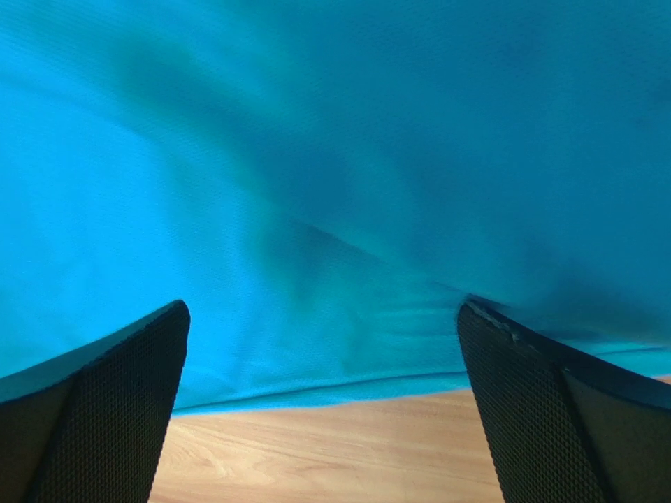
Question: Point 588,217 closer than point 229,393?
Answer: Yes

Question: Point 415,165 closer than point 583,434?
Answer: No

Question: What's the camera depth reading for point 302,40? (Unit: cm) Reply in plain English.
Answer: The estimated depth of point 302,40 from the camera is 12.6 cm.

